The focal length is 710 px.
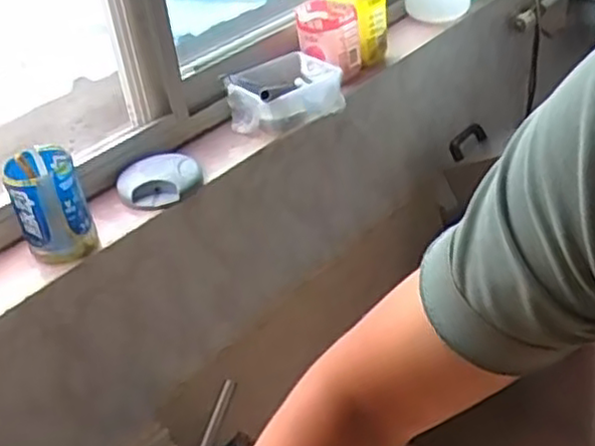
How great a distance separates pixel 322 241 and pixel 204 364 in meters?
0.31

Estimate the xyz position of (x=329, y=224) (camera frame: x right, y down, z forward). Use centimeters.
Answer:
(5.7, 0.2, 128.2)

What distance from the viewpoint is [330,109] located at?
3.751ft

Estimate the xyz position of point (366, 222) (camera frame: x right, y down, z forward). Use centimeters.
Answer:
(13.2, -0.1, 136.3)

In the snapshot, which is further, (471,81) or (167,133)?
(471,81)

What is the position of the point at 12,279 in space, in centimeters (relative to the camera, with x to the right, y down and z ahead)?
(-35.7, 7.1, 89.6)

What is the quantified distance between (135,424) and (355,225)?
533mm

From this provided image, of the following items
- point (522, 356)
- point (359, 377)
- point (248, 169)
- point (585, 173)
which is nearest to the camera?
point (585, 173)

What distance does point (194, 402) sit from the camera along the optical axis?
1132 mm

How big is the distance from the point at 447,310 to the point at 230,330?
821mm

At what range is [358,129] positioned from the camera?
1231 millimetres

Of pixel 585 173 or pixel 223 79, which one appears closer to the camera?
pixel 585 173

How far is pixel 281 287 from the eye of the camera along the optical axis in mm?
1242

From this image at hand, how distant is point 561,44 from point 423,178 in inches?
19.01

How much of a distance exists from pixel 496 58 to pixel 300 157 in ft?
1.87

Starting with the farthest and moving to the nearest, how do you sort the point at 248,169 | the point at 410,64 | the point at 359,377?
the point at 410,64 → the point at 248,169 → the point at 359,377

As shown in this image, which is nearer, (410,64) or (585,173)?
(585,173)

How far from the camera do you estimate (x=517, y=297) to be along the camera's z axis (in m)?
0.34

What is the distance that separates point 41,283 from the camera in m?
0.89

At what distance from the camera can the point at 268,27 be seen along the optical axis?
1.24 metres

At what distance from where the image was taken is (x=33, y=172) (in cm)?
87.9

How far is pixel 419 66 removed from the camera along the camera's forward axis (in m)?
1.31

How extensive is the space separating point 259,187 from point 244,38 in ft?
0.92
